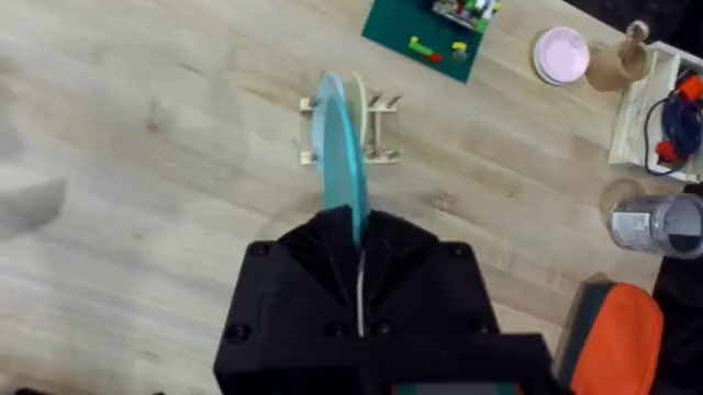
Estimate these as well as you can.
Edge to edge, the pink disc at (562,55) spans 8 cm.
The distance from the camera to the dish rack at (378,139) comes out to 53 cm.
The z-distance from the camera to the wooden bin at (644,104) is 59 cm.
